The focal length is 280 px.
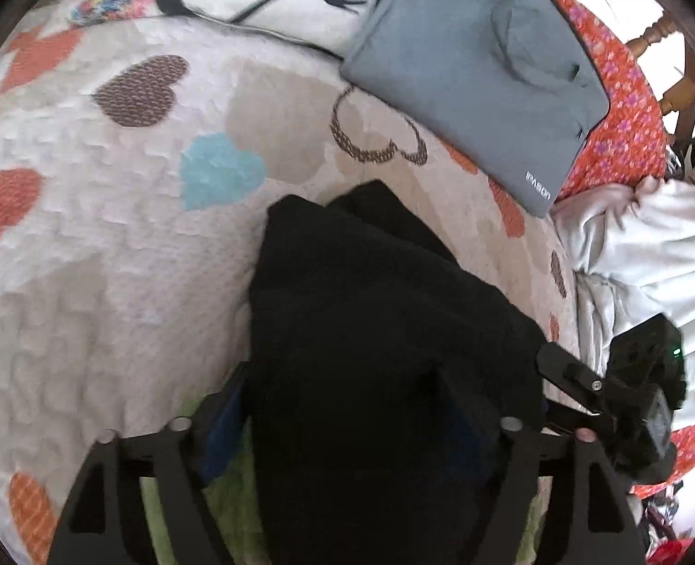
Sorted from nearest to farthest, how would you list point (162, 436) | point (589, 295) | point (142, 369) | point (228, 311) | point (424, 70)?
point (162, 436) → point (142, 369) → point (228, 311) → point (424, 70) → point (589, 295)

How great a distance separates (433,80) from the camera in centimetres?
22.9

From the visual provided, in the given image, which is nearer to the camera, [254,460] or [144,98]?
[254,460]

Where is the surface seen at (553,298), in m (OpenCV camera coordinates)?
(0.296, 0.020, 0.328)

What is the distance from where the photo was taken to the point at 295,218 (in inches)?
4.99

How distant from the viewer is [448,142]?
0.919 feet

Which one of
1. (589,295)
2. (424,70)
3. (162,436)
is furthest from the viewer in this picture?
(589,295)

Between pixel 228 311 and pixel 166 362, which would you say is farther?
pixel 228 311

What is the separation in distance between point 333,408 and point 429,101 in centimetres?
29.4

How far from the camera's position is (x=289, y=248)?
4.77 inches

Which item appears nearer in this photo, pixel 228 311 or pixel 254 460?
pixel 254 460

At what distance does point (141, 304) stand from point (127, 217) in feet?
0.150

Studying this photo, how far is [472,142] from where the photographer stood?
0.924 feet

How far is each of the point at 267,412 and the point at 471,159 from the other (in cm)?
33.5

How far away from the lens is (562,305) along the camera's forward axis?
1.135ft

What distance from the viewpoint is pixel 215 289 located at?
11.8 cm

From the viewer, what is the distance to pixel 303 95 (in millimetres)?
190

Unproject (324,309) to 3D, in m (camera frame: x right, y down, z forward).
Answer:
(-0.009, 0.011, 0.115)

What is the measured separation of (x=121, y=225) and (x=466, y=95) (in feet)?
1.083

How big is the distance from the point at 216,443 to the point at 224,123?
17.5cm

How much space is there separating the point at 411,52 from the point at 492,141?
0.148 meters

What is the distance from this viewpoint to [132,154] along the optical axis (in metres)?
0.112

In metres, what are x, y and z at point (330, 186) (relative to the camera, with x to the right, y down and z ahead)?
(-0.011, -0.060, 0.171)
